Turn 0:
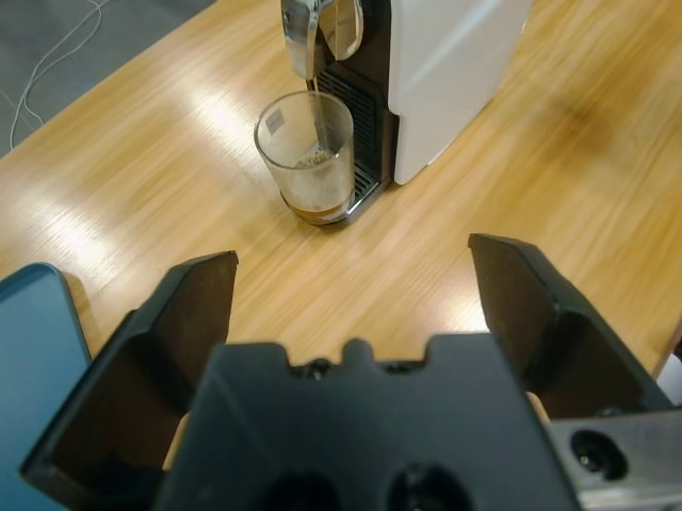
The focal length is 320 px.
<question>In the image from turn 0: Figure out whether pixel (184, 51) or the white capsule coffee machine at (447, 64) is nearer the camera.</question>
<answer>white capsule coffee machine at (447, 64)</answer>
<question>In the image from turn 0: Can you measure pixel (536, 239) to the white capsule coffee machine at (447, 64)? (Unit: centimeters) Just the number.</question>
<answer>17.5</answer>
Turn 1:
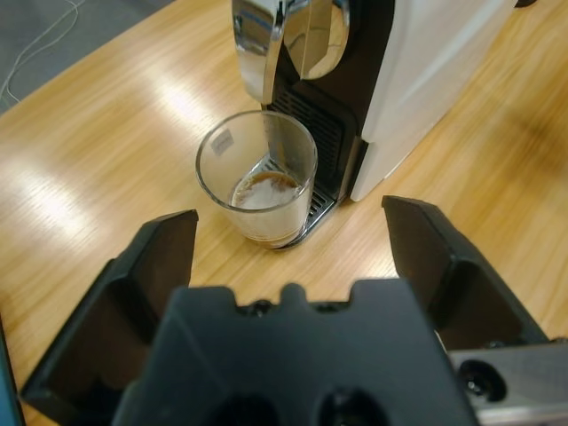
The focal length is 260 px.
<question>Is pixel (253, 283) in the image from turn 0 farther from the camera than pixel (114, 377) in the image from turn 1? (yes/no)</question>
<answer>Yes.</answer>
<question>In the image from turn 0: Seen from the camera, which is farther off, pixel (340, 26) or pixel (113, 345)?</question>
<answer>pixel (340, 26)</answer>
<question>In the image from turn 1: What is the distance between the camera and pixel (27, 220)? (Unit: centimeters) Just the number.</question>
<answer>26.7</answer>
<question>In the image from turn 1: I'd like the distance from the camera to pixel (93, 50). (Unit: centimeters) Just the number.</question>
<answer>150.7</answer>
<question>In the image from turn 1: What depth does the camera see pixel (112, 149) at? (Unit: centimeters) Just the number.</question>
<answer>29.4</answer>
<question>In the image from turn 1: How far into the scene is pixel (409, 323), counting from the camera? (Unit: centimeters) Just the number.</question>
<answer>4.9</answer>
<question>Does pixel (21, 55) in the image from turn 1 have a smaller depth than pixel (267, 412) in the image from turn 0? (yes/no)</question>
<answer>No.</answer>
